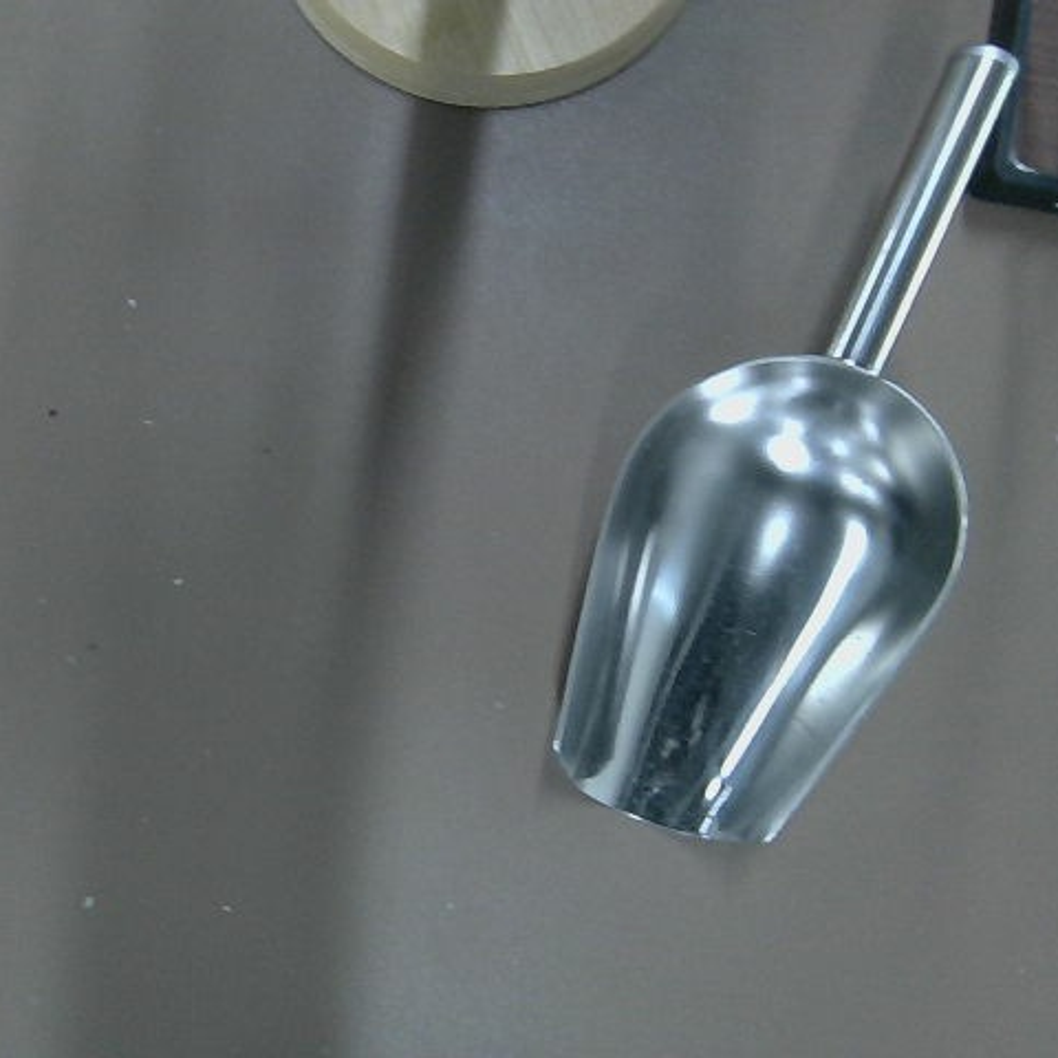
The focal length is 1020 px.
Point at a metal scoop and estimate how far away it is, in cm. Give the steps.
Position in the image: (779, 552)
Opposite edges: (721, 372), (965, 535)
Size in the image = √((965 − 721)² + (535 − 372)²) = 293 px
Physical size ≈ 8.2 cm
Depth = focal length × physical size ÷ size in the image = 1020 × 8.2 ÷ 293 = 28.5 cm
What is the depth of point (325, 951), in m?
0.320
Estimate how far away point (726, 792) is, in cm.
30.2
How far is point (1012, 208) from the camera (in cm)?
33.4
